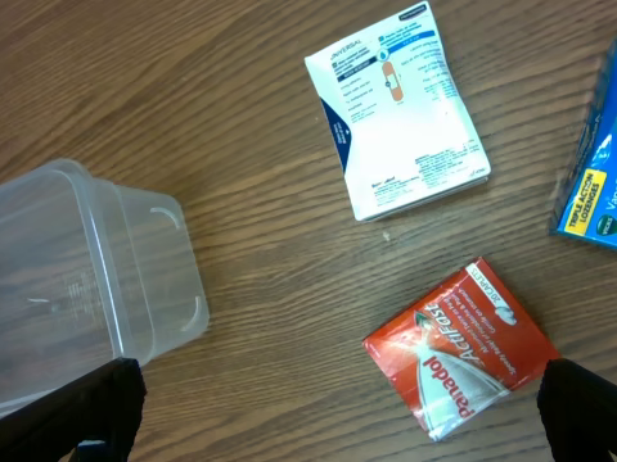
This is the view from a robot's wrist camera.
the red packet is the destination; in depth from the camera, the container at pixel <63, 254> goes closer
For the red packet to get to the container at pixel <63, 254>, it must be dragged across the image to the left.
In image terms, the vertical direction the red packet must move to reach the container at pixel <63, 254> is up.
